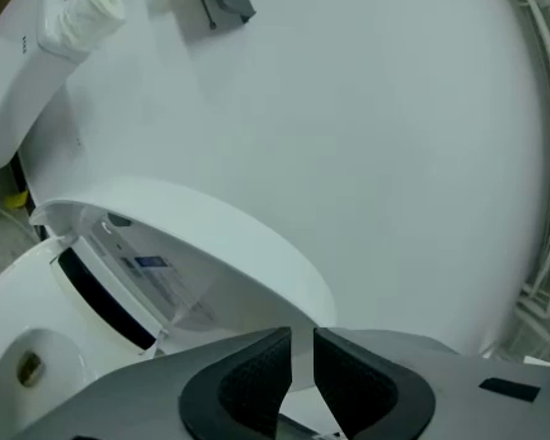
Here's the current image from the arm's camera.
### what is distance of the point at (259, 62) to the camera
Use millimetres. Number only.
422

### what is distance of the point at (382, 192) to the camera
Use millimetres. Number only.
529

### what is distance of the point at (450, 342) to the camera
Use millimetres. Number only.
832

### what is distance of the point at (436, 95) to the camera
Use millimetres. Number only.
436

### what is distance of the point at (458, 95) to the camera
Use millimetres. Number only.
428

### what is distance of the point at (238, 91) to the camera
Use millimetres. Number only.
443

